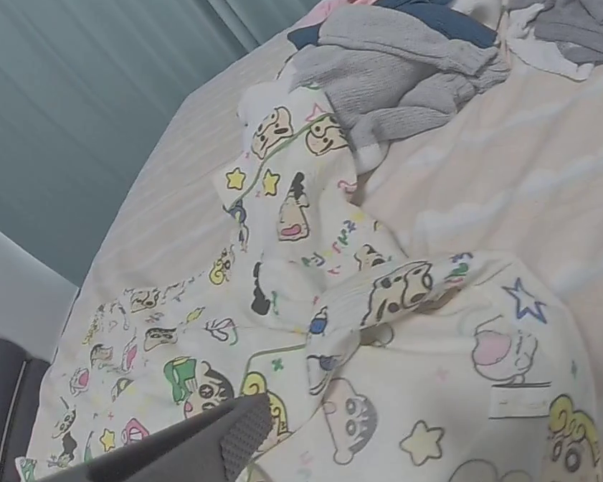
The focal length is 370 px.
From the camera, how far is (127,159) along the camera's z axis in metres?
1.59

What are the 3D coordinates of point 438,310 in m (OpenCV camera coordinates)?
(0.073, 0.039, 0.192)

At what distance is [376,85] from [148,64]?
1.27 meters

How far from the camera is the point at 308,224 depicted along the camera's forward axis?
0.28 metres

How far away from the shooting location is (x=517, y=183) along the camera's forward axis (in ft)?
0.71

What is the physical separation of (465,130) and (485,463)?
24.7 cm

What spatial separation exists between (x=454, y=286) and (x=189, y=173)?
1.921 ft

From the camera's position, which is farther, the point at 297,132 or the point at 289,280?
the point at 297,132

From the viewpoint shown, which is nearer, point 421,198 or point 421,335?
point 421,335

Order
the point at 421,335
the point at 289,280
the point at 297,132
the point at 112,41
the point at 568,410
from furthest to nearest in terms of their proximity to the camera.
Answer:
the point at 112,41, the point at 297,132, the point at 289,280, the point at 421,335, the point at 568,410

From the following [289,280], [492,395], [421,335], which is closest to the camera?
[492,395]

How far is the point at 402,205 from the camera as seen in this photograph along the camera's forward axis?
0.905 feet

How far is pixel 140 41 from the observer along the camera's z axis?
48.69 inches

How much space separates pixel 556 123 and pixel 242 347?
0.28 m

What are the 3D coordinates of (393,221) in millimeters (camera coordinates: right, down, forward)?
(68, -14, 273)

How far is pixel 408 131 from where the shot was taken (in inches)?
12.56

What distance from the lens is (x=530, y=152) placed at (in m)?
0.22

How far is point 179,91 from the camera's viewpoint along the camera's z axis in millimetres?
1370

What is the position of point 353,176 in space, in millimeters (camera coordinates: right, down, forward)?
(41, -53, 304)

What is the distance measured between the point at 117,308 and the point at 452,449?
499 millimetres

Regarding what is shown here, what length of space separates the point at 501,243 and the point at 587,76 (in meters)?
0.18

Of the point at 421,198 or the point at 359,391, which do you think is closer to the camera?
the point at 359,391

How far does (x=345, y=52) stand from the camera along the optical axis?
32.3 centimetres
